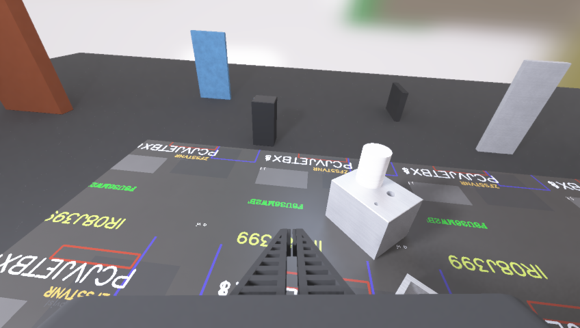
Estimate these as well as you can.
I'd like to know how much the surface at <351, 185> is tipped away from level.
0 degrees
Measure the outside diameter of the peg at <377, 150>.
3 cm
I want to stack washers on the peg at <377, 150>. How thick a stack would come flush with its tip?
4 cm
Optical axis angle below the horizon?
34 degrees
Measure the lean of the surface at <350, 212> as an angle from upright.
0 degrees
